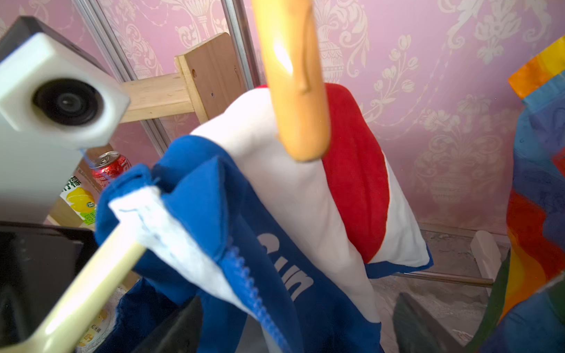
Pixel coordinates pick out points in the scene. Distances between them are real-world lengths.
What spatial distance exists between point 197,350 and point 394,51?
49.0 centimetres

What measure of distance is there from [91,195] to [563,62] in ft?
2.332

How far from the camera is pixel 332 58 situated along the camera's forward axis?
1.540 feet

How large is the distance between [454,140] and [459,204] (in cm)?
16.9

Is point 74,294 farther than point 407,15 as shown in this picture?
No

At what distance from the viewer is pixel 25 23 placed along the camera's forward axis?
9.1cm

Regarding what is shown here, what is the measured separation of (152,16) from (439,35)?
0.632 metres

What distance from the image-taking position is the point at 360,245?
18.5 cm

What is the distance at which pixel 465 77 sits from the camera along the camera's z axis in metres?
0.397

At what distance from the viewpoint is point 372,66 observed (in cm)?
44.8

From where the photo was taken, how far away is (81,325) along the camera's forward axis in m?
0.065

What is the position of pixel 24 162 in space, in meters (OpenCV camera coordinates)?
(-0.104, -0.005, 0.100)

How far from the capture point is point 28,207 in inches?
4.24

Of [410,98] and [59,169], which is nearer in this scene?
[59,169]

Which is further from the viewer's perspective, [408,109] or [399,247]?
[408,109]

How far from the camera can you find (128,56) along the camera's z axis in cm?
69.4

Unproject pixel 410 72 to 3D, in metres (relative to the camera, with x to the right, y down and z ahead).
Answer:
(0.243, -0.183, 0.428)

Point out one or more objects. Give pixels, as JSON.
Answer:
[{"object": "cream hanger", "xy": [80, 295]}]
